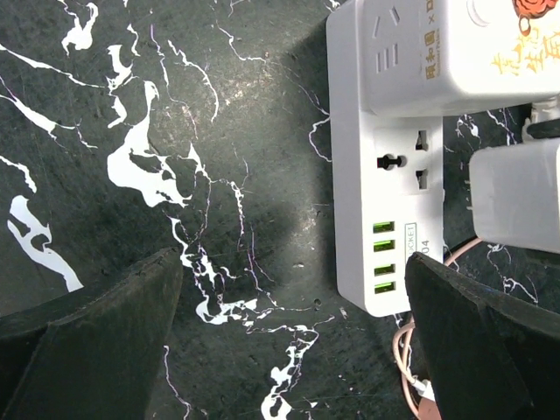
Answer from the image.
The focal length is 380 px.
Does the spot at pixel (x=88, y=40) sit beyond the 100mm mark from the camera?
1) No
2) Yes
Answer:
2)
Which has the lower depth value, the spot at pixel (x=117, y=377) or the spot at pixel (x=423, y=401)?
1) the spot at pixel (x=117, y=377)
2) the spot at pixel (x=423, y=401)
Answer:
1)
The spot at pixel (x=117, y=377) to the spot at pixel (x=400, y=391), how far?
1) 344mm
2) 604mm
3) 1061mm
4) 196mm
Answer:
4)
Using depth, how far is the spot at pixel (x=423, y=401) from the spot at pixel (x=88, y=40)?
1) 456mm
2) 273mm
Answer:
2)
